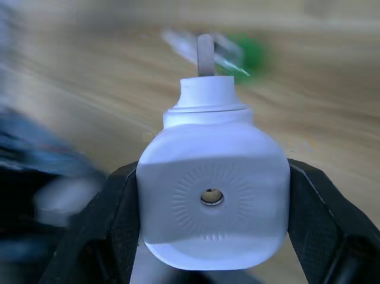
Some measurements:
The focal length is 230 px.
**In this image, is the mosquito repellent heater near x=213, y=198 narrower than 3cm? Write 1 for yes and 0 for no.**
0

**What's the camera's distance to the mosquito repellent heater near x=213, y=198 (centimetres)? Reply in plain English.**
The mosquito repellent heater near x=213, y=198 is at a depth of 8.6cm.

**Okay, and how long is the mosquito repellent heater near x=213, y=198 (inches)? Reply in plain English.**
At its longest, the mosquito repellent heater near x=213, y=198 measures roughly 3.4in.

